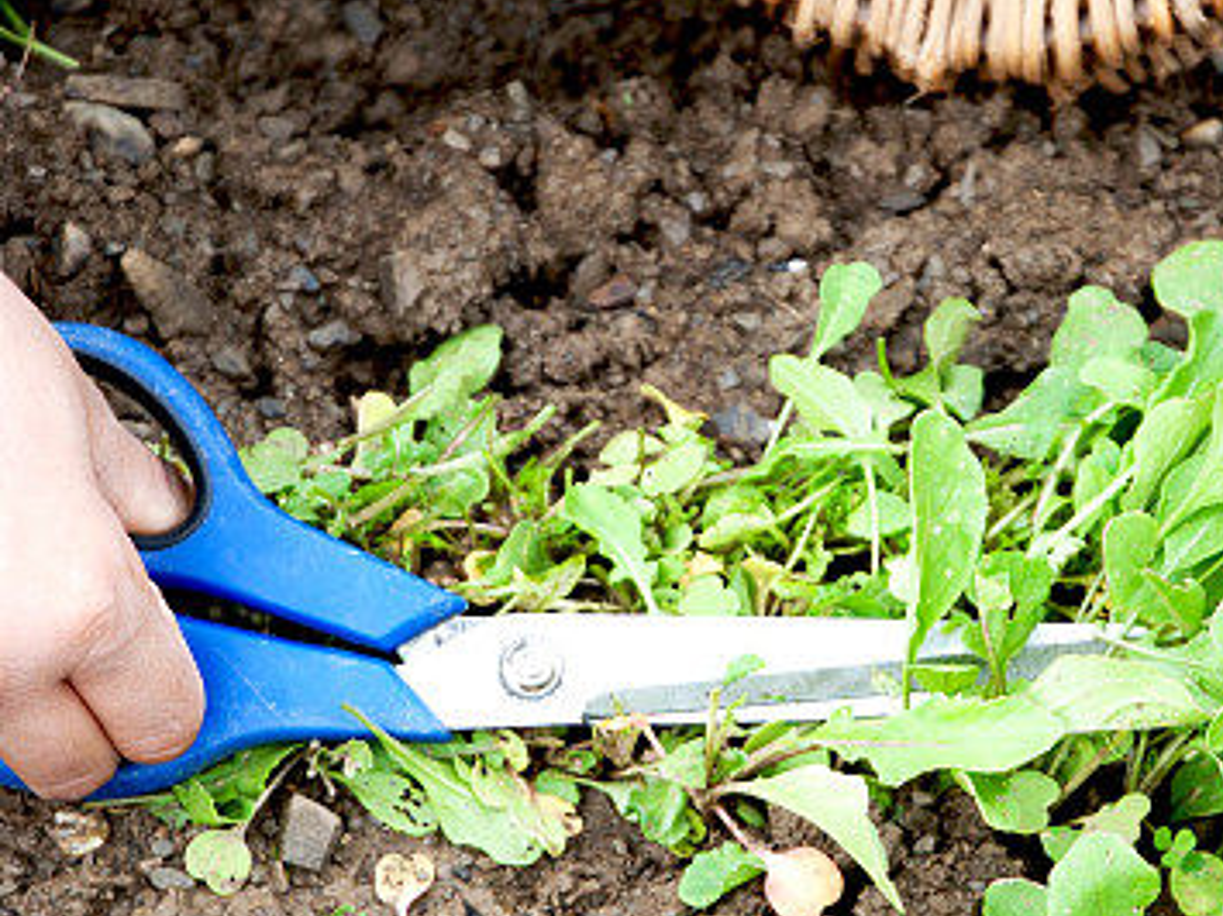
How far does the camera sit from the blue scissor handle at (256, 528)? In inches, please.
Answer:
23.6 in
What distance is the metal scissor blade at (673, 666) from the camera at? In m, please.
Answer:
0.597 m
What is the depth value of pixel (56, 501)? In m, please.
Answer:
0.552 m
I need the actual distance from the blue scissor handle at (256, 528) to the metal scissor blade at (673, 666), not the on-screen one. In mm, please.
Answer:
73 mm
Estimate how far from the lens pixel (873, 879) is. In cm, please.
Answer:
59.9 cm
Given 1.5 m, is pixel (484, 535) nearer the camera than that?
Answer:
yep
